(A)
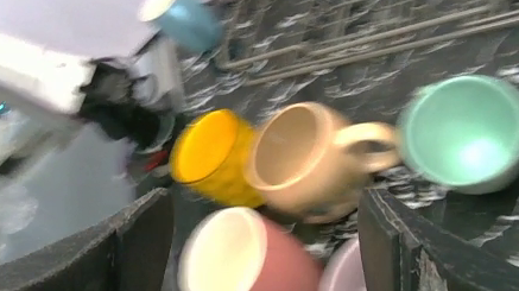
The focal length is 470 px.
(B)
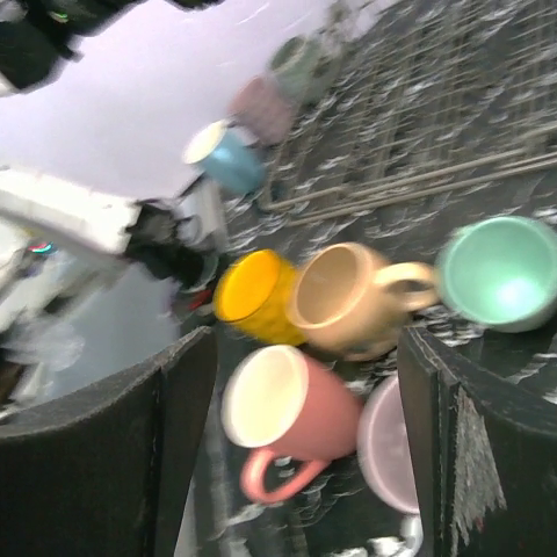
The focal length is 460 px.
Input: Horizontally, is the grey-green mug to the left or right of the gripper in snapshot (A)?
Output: right
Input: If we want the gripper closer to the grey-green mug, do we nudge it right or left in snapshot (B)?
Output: right
